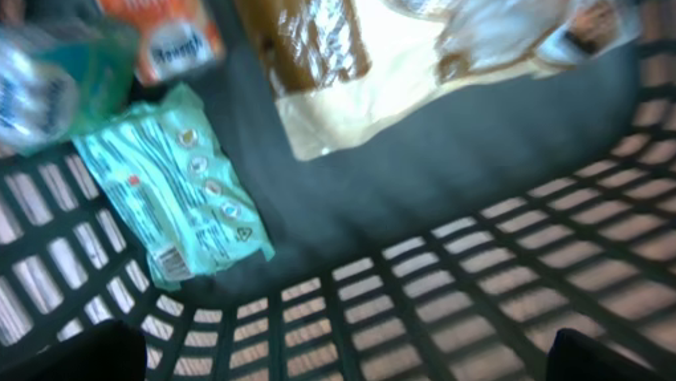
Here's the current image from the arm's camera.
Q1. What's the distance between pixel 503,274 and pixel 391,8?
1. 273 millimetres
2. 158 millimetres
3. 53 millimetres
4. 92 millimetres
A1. 2

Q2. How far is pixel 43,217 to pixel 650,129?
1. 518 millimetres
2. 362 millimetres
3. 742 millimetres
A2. 2

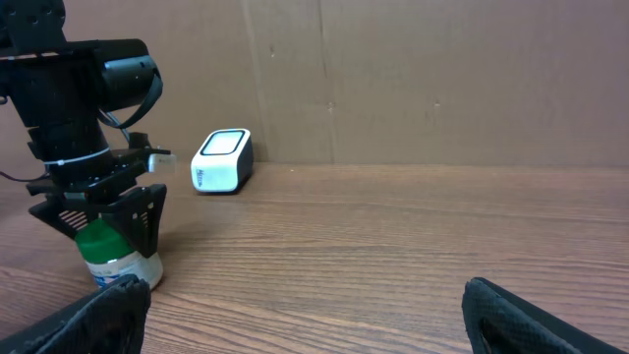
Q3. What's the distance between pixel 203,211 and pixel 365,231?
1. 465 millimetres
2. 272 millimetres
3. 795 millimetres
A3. 2

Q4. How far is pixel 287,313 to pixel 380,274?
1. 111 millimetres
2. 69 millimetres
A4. 1

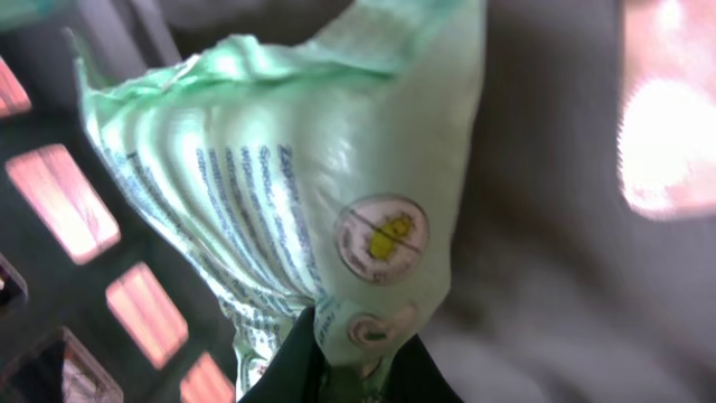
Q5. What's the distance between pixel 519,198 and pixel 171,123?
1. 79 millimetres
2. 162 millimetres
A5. 1

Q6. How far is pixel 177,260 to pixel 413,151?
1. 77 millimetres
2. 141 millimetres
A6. 1

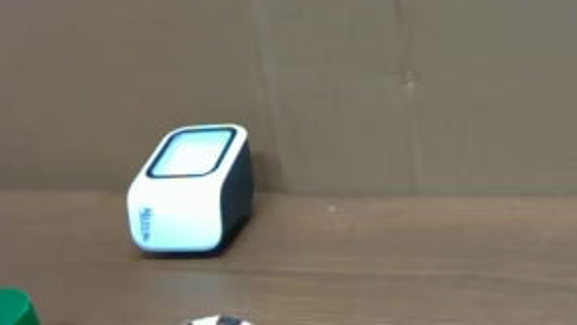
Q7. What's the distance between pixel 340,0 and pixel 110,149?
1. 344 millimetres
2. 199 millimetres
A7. 1

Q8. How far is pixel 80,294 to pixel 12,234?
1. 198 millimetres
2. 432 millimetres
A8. 1

